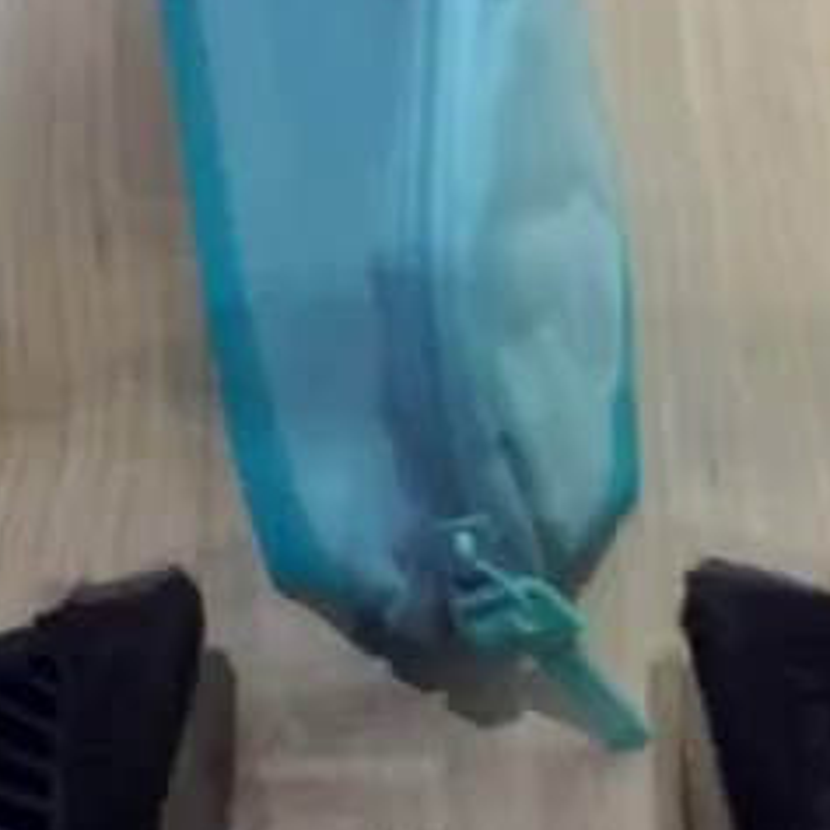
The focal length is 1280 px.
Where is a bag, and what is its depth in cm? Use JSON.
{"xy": [386, 96], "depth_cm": 21.0}
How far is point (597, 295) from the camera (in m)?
0.23
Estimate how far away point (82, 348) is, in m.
0.26
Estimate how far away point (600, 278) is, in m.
0.23
